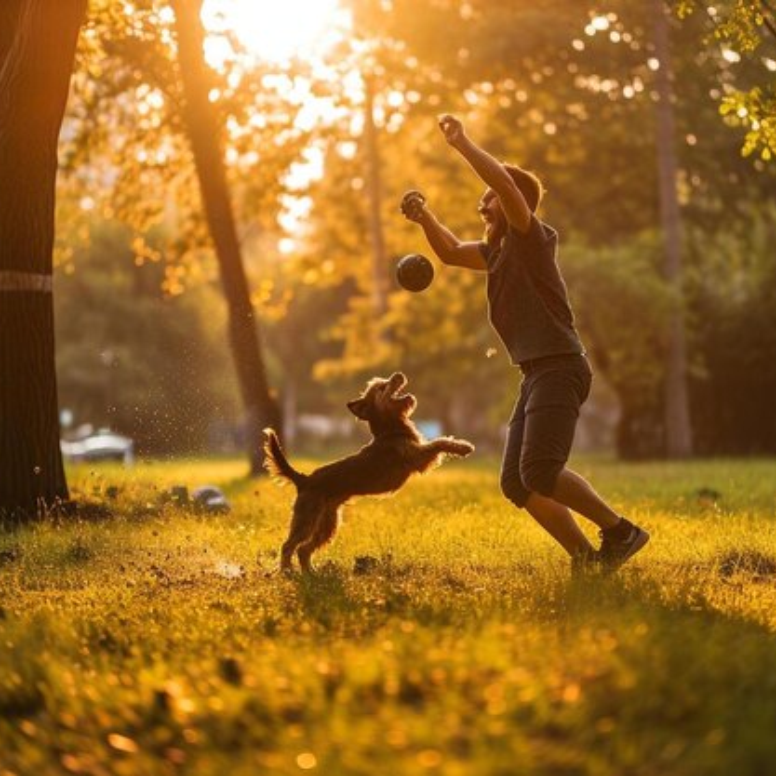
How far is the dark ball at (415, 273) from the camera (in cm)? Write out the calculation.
Edges: (395, 273), (435, 273)
Real size ≈ 23.9 cm
Size in the image = 435 - 395 = 40 px
Focal length ≈ 1490 px
Distance from the camera = focal length × real size / size in the image = 1490 × 23.9 / 40 = 890.3 cm
